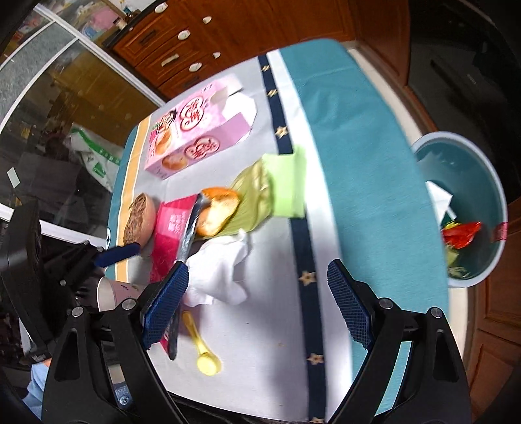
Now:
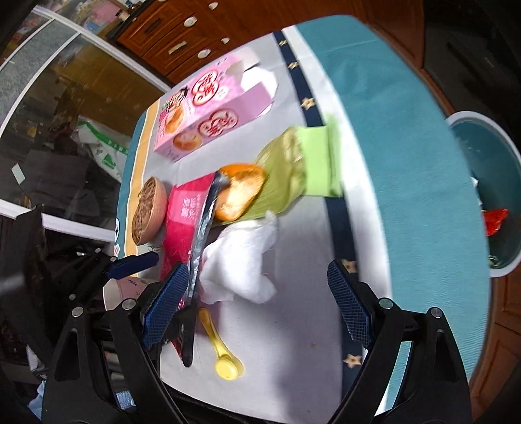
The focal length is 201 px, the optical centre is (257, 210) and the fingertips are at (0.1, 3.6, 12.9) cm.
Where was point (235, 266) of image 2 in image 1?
[214, 274]
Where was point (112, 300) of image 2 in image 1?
[106, 302]
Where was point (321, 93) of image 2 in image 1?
[293, 122]
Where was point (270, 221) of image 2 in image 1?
[241, 238]
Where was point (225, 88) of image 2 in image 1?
[209, 116]
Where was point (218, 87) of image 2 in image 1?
[203, 114]
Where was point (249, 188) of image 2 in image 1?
[226, 208]
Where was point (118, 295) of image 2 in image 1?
[112, 298]
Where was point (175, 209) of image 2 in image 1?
[162, 224]
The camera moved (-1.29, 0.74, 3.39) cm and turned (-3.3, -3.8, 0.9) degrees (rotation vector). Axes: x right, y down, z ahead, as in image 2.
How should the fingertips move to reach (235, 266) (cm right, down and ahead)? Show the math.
In image 1: (214, 274)
Lens distortion: small
Corrected for the turn = (214, 274) rotated by (3.3, 3.8, -0.9) degrees = (229, 261)
Shift in x = 229 - 235 = -6 px, too small to triangulate
Estimated depth ≈ 14.6 cm
Right of the camera ≈ -1.7 cm
Down from the camera ≈ 4.2 cm
From the fingertips = (right, down, depth) - fingertips = (-1.7, 4.2, 14.6) - (0.1, 3.6, 12.9) = (-1.8, 0.6, 1.7) cm
If I closed now, would that point be between the fingertips? maybe
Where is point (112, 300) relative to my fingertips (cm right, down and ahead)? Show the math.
In image 1: (106, 302)
Lens distortion: too large to triangulate
Estimated depth ≈ 16.5 cm
Right of the camera ≈ -16.4 cm
Down from the camera ≈ 10.1 cm
From the fingertips = (right, down, depth) - fingertips = (-16.4, 10.1, 16.5) - (0.1, 3.6, 12.9) = (-16.5, 6.5, 3.6) cm
If I closed now, would that point be between the fingertips? no
